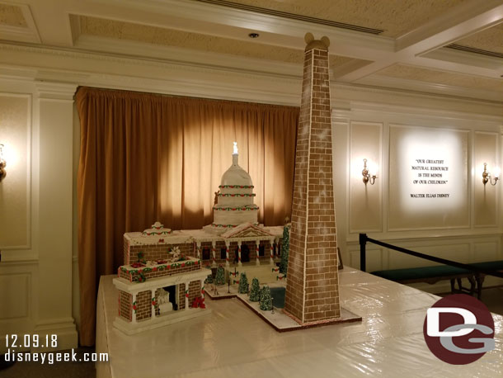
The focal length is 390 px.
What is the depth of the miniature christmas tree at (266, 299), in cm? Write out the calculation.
Opposite edges: (266, 285), (266, 310)
True size: about 20.1 cm
Apparent size = 310 - 285 = 25 px
Depth = focal length * true size / apparent size = 390 * 20.1 / 25 = 313.6 cm
